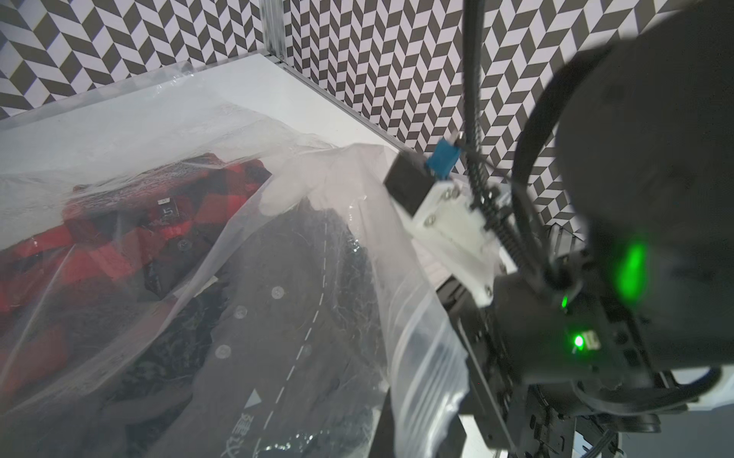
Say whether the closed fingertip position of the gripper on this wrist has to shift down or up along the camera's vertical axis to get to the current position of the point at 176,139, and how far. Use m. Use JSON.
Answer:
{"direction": "up", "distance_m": 0.189}

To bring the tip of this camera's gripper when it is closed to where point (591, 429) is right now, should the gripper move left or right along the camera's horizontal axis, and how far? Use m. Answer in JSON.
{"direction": "right", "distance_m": 0.270}

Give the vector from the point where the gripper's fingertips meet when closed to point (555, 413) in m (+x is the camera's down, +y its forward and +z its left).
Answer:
(0.152, 0.217, -0.216)

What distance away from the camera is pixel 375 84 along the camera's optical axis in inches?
21.41

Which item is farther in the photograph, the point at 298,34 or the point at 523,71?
the point at 298,34

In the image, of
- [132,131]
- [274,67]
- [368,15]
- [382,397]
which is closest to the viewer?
[382,397]

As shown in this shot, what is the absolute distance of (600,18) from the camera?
1.107 feet

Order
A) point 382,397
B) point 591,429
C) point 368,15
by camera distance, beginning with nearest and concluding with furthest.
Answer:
1. point 382,397
2. point 591,429
3. point 368,15

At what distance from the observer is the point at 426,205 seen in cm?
14.1

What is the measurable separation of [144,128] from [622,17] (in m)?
0.680

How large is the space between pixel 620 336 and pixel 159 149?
0.521 metres

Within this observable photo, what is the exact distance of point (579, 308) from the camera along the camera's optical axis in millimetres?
103

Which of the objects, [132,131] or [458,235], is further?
[132,131]

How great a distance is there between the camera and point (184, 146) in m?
0.387

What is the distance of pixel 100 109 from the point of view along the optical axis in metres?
0.385

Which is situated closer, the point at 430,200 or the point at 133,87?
the point at 430,200

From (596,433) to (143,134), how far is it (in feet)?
2.406

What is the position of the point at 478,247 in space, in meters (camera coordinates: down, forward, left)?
(0.006, 0.141, -0.055)

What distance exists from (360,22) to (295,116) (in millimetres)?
204

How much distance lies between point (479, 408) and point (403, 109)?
0.545 metres

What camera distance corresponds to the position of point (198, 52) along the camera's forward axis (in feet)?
1.575

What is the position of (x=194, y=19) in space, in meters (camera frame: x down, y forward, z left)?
(-0.356, 0.448, 0.322)

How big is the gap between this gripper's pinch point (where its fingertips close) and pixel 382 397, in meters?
0.162

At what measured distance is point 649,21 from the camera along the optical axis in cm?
32.0

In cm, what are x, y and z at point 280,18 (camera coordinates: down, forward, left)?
(-43.8, 54.8, 20.9)

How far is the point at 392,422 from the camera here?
0.235ft

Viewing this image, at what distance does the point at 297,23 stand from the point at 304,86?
0.448ft
